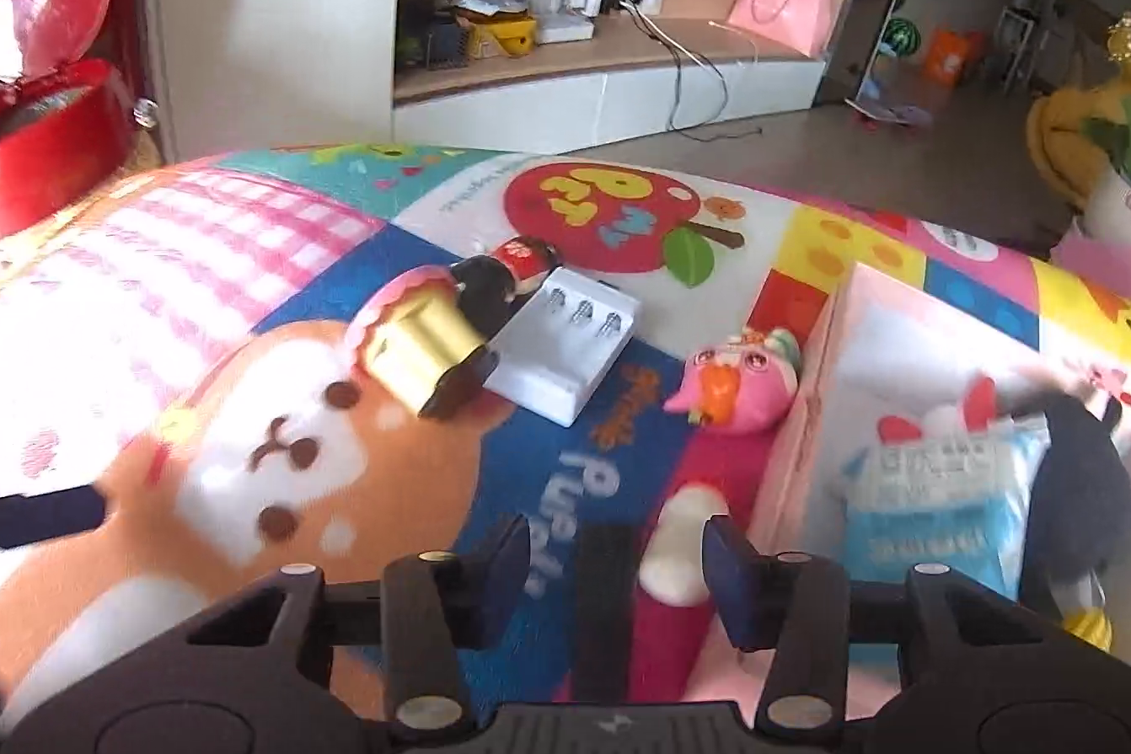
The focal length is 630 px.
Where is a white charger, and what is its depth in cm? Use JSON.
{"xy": [573, 351], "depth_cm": 26.9}
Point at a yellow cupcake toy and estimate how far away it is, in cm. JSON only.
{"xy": [421, 351], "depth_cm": 22.2}
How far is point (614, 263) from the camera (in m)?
0.34
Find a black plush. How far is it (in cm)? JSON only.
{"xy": [1079, 511], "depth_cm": 20.2}
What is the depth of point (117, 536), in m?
0.18
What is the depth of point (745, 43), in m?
1.79
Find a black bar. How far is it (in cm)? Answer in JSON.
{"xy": [607, 596], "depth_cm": 21.0}
